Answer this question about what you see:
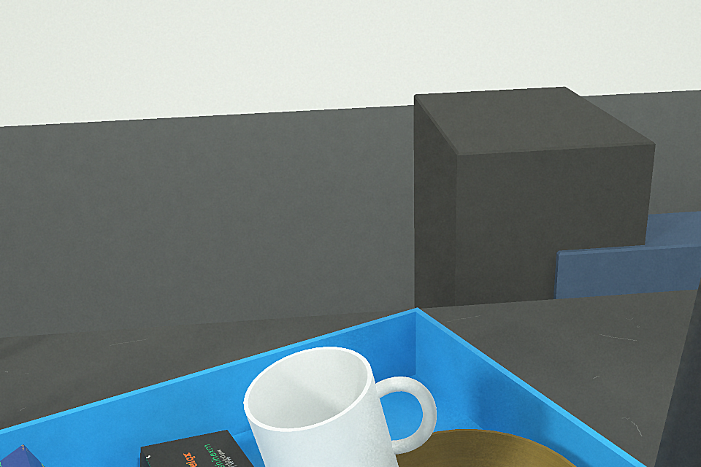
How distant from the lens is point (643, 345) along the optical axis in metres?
0.897

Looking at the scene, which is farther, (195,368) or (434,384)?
(195,368)

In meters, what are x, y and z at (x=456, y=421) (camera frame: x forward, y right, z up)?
(0.774, 0.098, -0.175)

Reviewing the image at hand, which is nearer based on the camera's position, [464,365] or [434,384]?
[464,365]

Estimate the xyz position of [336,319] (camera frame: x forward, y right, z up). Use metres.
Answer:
(0.975, -0.017, -0.101)

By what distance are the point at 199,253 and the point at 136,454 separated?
222.6 centimetres

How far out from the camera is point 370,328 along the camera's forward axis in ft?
2.639

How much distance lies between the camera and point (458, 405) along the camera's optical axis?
0.790 m

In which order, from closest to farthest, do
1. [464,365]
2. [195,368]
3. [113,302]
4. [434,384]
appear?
[464,365] → [434,384] → [195,368] → [113,302]

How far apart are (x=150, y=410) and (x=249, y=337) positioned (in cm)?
23.8

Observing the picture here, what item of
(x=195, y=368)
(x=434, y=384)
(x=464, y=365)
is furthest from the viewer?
(x=195, y=368)

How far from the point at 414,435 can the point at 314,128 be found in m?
3.956

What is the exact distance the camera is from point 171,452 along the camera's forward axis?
0.687m

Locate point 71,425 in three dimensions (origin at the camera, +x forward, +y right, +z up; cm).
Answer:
(68.2, -22.8, -15.7)

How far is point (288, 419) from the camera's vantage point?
620 millimetres

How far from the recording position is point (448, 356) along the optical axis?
78.8cm

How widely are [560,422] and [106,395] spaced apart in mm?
450

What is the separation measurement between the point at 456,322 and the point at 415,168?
0.991 metres

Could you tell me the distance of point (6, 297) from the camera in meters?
2.637

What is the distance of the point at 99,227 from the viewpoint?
3.190m

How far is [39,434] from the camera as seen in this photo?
0.671 metres

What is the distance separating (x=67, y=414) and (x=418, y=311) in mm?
339
